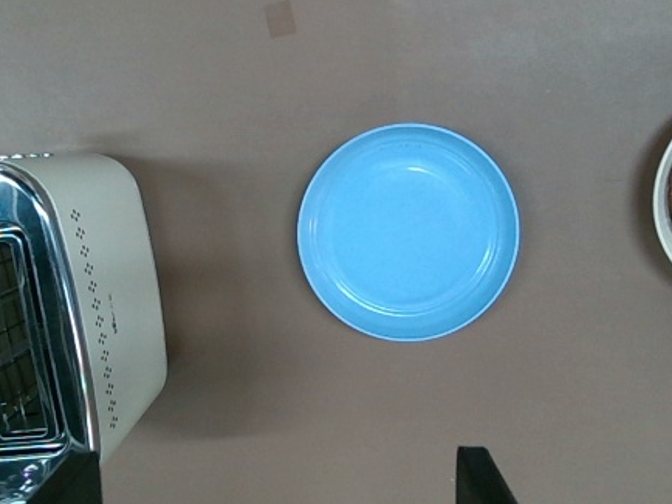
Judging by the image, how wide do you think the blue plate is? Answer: around 20.1 cm
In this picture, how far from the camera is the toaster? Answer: around 39.6 cm
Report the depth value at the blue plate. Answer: around 55.4 cm
